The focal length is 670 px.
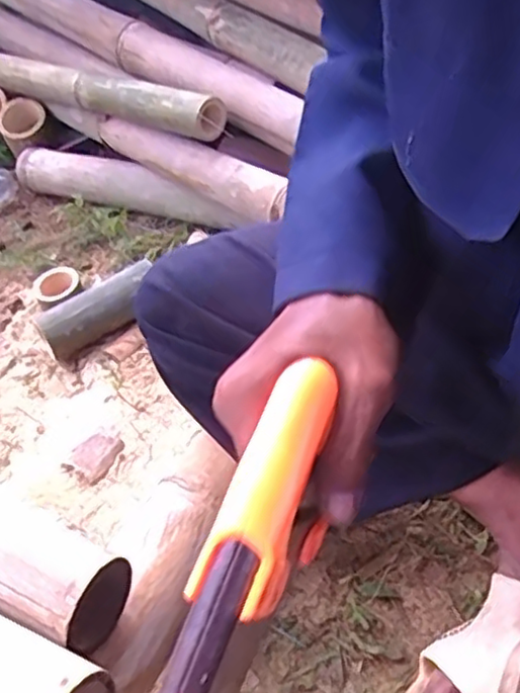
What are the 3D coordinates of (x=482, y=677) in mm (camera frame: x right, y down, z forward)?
(154, 230, 479)

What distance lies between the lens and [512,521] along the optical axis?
527 millimetres

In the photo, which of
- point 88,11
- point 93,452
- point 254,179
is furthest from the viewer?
point 88,11

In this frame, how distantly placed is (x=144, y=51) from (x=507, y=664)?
89.3cm

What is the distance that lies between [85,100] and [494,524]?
0.79 metres

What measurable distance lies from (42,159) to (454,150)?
88.2 cm

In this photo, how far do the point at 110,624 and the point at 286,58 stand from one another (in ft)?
2.36

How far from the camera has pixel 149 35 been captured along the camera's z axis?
97.7cm

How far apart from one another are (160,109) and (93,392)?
0.38 meters

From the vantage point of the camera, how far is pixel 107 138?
38.78 inches

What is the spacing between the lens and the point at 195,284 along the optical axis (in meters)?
0.55

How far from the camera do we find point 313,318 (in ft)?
1.03

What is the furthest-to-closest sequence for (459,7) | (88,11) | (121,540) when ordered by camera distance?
(88,11), (121,540), (459,7)

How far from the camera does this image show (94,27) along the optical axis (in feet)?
3.23

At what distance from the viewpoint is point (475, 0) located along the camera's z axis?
25.6 centimetres

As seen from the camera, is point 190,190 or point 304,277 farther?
point 190,190

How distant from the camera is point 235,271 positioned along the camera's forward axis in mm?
536

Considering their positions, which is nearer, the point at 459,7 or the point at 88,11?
the point at 459,7

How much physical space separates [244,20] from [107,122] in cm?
23.8

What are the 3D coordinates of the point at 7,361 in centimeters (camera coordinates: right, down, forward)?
(-32.5, 1.9, 85.3)

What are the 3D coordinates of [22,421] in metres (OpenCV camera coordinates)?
(-0.283, 0.089, 0.792)

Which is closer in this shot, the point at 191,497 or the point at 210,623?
the point at 210,623

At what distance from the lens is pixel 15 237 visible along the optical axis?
101.7 centimetres
